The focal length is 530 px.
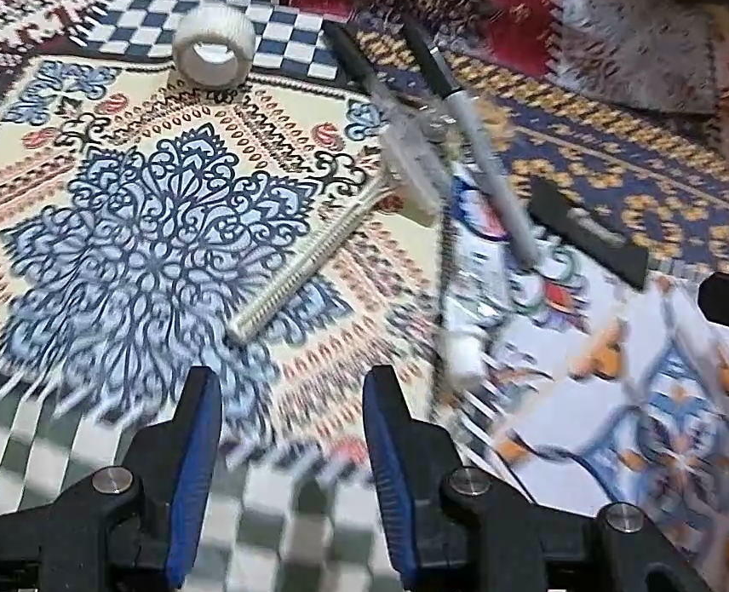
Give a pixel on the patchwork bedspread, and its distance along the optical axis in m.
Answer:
(141, 248), 0.186 m

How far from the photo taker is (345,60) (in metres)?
0.253

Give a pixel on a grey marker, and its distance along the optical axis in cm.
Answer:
(473, 146), 22.3 cm

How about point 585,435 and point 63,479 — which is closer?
point 63,479

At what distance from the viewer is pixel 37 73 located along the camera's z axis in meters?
0.219

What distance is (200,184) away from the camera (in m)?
0.204

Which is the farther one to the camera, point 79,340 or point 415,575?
point 79,340

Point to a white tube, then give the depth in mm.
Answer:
[469, 299], 205 mm

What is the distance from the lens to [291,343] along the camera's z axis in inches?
7.21

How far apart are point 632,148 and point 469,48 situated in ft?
0.481

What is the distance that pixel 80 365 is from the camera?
0.529ft

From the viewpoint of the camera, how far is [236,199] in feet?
0.672

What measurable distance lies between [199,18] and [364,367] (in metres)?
0.165

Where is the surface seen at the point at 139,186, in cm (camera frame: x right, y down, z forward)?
(-9.2, -4.4, 19.8)

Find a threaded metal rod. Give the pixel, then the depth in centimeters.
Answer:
[312,261], 19.7 centimeters

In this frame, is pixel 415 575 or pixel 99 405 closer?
pixel 415 575

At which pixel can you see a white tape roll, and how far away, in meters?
(214, 48), 0.209 meters

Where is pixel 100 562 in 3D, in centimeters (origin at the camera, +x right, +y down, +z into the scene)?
(-3.5, 3.8, 5.9)

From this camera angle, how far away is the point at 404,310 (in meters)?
0.199

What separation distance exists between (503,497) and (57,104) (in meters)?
0.251

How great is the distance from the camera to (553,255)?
0.227 m

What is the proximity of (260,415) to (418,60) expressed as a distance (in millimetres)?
175
